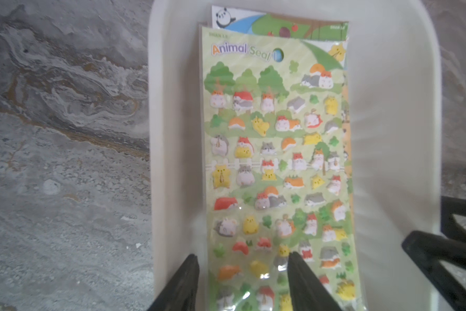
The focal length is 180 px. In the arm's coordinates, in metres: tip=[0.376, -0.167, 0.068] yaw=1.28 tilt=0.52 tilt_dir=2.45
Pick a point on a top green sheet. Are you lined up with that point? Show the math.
Top green sheet: at (274, 163)
Where the gripper would land: (242, 256)
Offset right in the image: about 0.020 m
Offset up in the image: about 0.048 m
Image right, in the arm's axes = (cos(yaw), sin(yaw)) = (cos(1.28), sin(1.28)) = (0.287, 0.958)
Image up, in the arm's axes = (-sin(yaw), cos(yaw)) = (-0.958, 0.287)
Move = offset right * image right + offset up * image up = 0.020 * (0.287, 0.958) + 0.048 * (-0.958, 0.287) = (-0.040, 0.033) m
Goal = tip + move = (0.376, -0.167) + (-0.040, 0.033) = (0.336, -0.134) m
Distance to move = sqrt((-0.040)^2 + 0.033^2) = 0.052 m
Lined up (within 0.02 m)? 0.052 >= 0.02, so no
